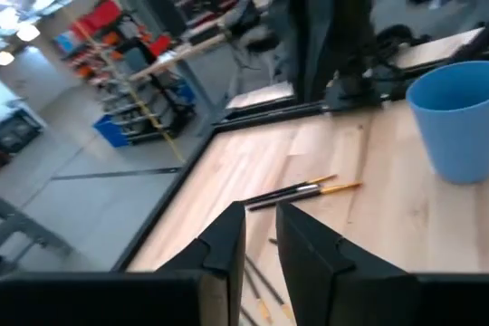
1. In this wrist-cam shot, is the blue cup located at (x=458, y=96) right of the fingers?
Yes
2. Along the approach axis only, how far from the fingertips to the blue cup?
Approximately 23.8 cm
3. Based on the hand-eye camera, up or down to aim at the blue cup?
Up
